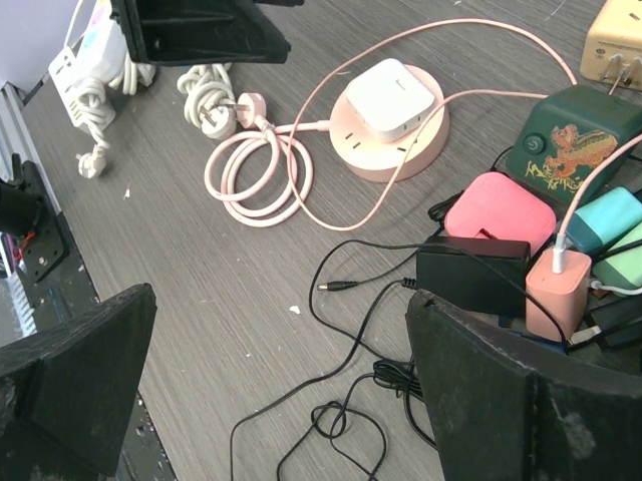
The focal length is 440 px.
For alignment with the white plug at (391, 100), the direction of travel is right.
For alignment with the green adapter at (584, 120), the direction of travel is right.
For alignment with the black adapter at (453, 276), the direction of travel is right.
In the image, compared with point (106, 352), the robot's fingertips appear higher.
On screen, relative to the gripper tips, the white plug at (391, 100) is higher.
